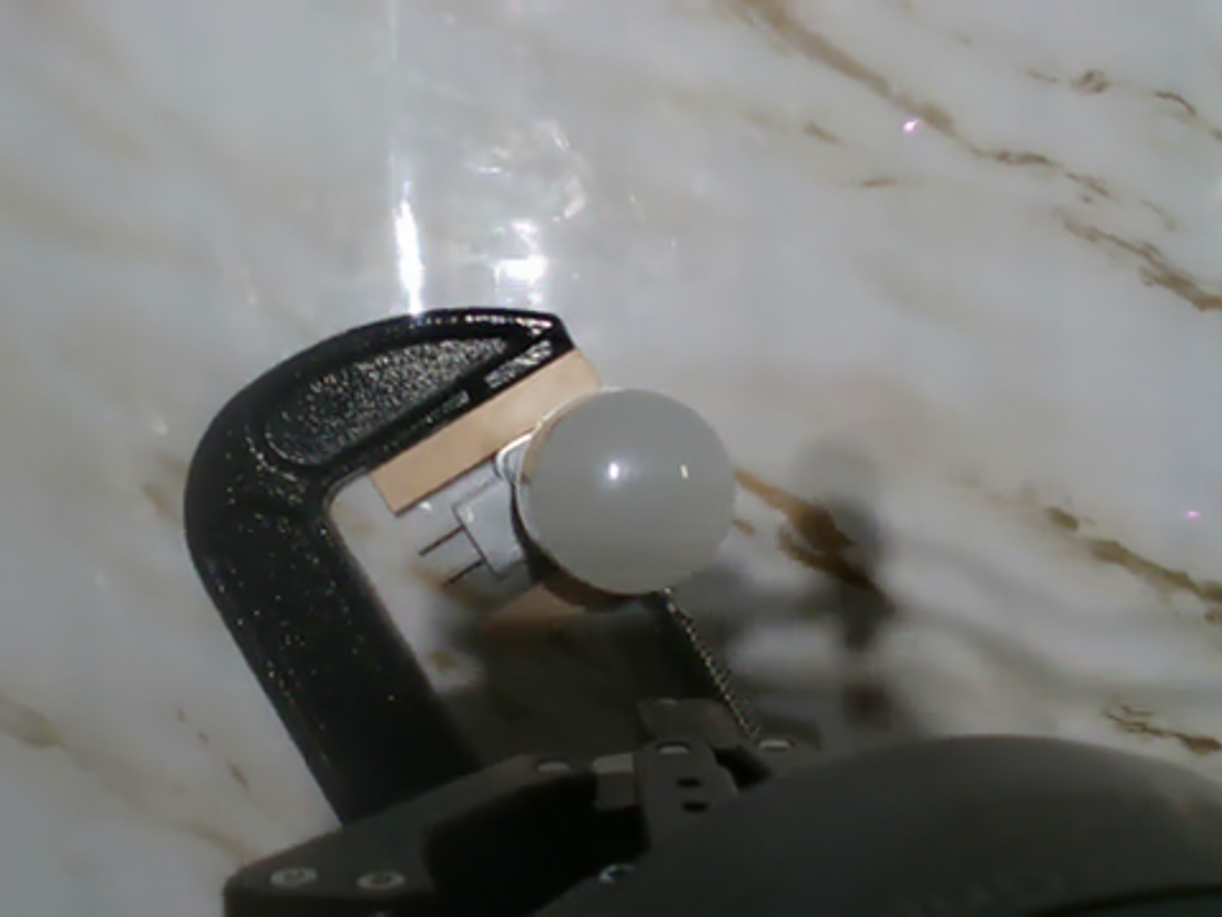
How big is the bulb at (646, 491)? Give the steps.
Actual size ≈ 5.0 cm
Endpoints: (518, 491), (731, 491)
Apparent size = 731 - 518 = 213 px
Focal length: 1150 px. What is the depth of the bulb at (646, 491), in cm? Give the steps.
Depth = focal length · actual size / apparent size = 1150 · 5.0 / 213 = 27.0 cm
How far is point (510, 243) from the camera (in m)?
0.370
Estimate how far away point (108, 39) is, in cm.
36.5
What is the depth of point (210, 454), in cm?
35.7
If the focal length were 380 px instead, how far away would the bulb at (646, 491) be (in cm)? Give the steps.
Depth = focal length · actual size / apparent size = 380 · 5.0 / 213 = 8.9 cm
